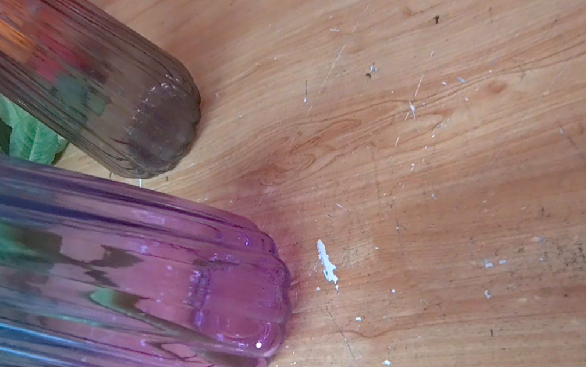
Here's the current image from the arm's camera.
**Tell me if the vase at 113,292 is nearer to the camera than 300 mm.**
Yep

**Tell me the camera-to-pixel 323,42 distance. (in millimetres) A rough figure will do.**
306 mm

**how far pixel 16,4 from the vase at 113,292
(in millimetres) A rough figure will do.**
184 mm

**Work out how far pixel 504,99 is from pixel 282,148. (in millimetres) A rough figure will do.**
143 mm

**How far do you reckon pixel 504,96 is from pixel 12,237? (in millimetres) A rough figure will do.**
239 mm

